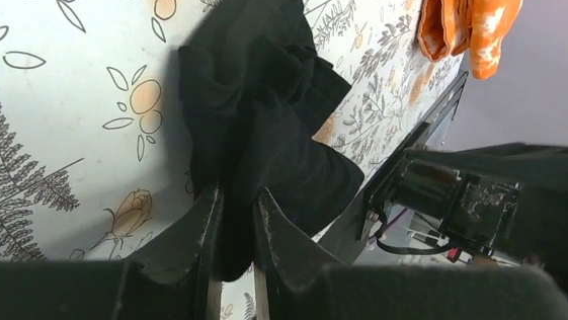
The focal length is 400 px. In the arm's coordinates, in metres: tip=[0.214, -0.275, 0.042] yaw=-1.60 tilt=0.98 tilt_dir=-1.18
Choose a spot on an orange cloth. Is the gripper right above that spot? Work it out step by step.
Orange cloth: pixel (473, 0)
Spot straight below the gripper: (188, 171)
Offset right in the image ≈ 0.301 m
Offset up in the image ≈ 0.029 m
Image right, in the arm's axes = (cos(yaw), sin(yaw)) = (cos(-1.60), sin(-1.60)) = (-0.029, -1.000)
Image up, in the arm's axes = (-sin(yaw), cos(yaw)) = (1.000, -0.029)
Move = offset right · image right + offset up · image up = 0.301 · (-0.029, -1.000) + 0.029 · (1.000, -0.029) = (0.020, -0.302) m
Target = tip + move = (0.214, -0.275) + (0.020, -0.302) = (0.234, -0.577) m
Length of the move = √(0.020² + (-0.302)²) = 0.303 m
Lined up (within 0.02 m)? 0.303 ≥ 0.02, so no
